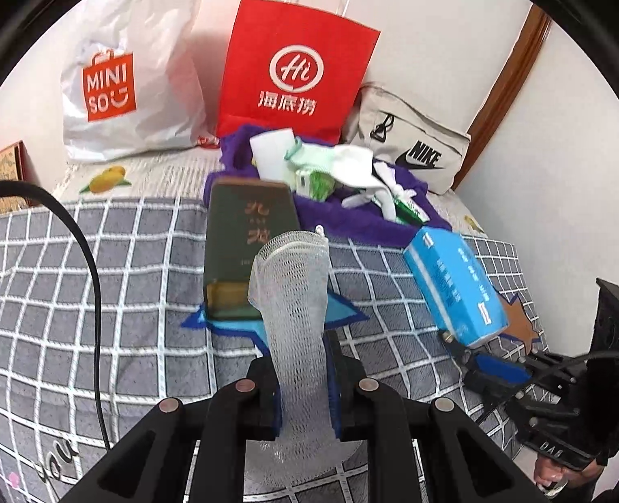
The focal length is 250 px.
Tell me the distance from the viewpoint to the red paper bag near (297,70). Measure in mm.
about 325 millimeters
Find the depth of the blue tissue box near (455,285). Measure in mm.
about 242 millimeters
how far away is the purple towel near (350,220) from the camera in this shot
Measure in mm.
about 293 millimeters
What is the distance between the checked bedspread near (106,277) and the dark green box near (248,240), measured point to point (mm)?
about 148 millimeters
Say which is nearer to the lens: the dark green box near (248,240) or the spot at pixel (385,80).
the dark green box near (248,240)
